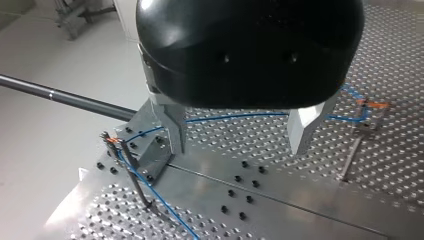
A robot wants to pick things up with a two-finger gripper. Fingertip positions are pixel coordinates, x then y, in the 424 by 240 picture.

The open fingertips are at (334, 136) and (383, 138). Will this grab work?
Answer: Yes

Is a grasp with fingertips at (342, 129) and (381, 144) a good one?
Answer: Yes

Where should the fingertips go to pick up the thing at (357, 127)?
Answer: [[339, 136], [379, 144]]

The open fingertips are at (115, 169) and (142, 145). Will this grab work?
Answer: Yes

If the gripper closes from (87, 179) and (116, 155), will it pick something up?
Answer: No

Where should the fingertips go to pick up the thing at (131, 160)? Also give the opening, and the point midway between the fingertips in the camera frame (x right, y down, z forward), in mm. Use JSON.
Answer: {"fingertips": [[117, 167], [140, 147]], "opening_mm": 37, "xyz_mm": [-106, 38, 377]}

